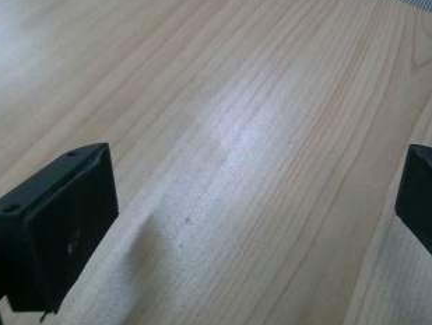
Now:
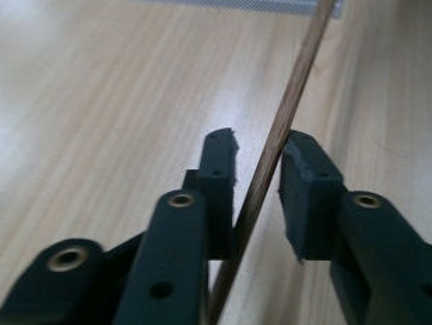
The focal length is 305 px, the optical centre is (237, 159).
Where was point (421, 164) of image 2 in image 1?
out of view
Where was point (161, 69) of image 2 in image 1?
[244, 12]
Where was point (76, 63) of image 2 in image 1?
out of view
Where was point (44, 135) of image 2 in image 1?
[100, 41]
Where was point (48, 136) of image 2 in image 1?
[104, 44]
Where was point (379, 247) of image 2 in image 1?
on the gripper
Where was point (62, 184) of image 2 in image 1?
[109, 98]
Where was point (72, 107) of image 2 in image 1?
[137, 21]
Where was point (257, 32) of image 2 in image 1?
[357, 7]
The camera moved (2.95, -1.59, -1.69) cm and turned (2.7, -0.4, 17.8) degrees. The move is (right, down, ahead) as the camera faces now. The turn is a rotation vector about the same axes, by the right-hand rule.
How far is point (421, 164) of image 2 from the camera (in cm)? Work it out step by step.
Match in image 1: out of view, so can't triangulate
Depth ≈ 14.2 cm
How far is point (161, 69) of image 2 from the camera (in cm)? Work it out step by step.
Match in image 1: (244, 12)
Lens distortion: small
Without the rotation = (244, 12) rotated by (-2.7, 0.4, -17.8) degrees = (204, 34)
Disparity in x = 204 − 161 = 43 px
Pixels from centre = 204 − 237 = -33 px
Depth = (focal length × move right − pixels from centre × move ahead) / disparity = (305 × 2.95 − (-33) × (-1.69)) / 43 = (899.75 − 55.77) / 43 = 843.98 / 43 = 19.6 cm
